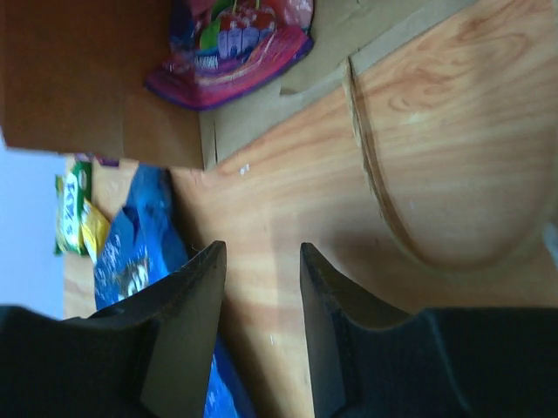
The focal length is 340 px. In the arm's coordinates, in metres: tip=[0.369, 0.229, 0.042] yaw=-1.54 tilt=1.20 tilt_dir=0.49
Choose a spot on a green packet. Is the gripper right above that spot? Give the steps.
Green packet: at (74, 187)
Going straight down, the gripper lands at: (303, 250)
Gap right in the image ≈ -0.422 m
Gap up in the image ≈ 0.085 m
Image right, in the arm's axes = (cos(yaw), sin(yaw)) = (cos(-1.54), sin(-1.54)) = (0.031, -1.000)
Image up, in the arm's axes = (-sin(yaw), cos(yaw)) = (1.000, 0.031)
Move = gap right × image right + gap up × image up = -0.422 × (0.031, -1.000) + 0.085 × (1.000, 0.031) = (0.072, 0.425) m
Goal = tip + move = (0.369, 0.229) + (0.072, 0.425) = (0.441, 0.654) m
Length of the move = √(0.072² + 0.425²) = 0.431 m
Lined up (within 0.02 m)? 0.431 ≥ 0.02, so no
